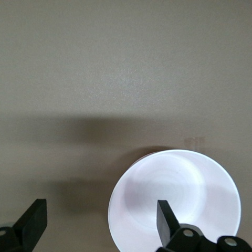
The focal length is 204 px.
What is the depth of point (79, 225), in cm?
22.6
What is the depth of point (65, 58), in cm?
20.7
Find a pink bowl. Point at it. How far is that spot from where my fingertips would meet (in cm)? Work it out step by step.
Where the fingertips would meet: at (102, 205), depth ≈ 16.4 cm
Pink bowl: at (193, 184), depth ≈ 21.8 cm
Forward = object depth - fingertip depth = 21.8 - 16.4 = 5.4 cm
Right of the fingertips ≈ 9.4 cm
Down from the fingertips ≈ -0.2 cm
Total distance = sqrt(forward^2 + right^2 + down^2) = sqrt(5.4^2 + 9.4^2 + (-0.2)^2) = 10.8 cm
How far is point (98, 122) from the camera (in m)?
0.215
